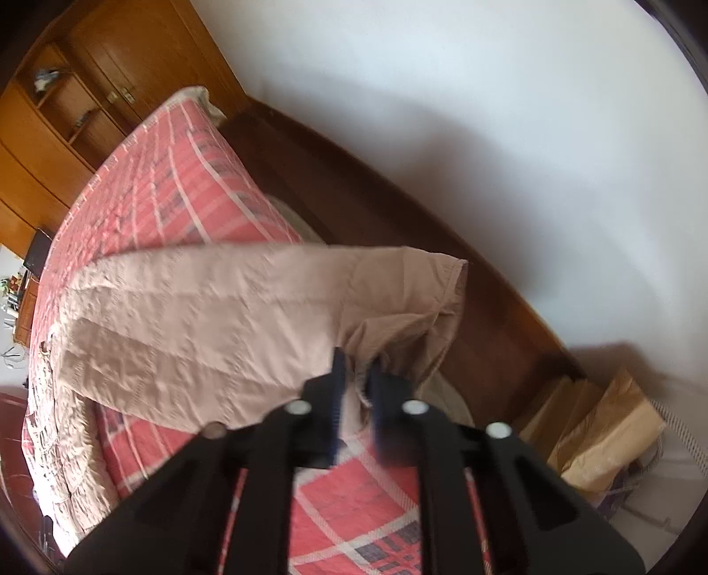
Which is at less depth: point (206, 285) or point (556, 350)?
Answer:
point (206, 285)
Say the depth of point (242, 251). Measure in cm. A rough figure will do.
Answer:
19
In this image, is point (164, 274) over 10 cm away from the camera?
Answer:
yes
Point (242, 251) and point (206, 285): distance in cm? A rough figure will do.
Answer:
4
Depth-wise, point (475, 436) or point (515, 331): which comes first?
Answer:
point (475, 436)
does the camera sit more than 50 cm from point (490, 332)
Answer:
yes
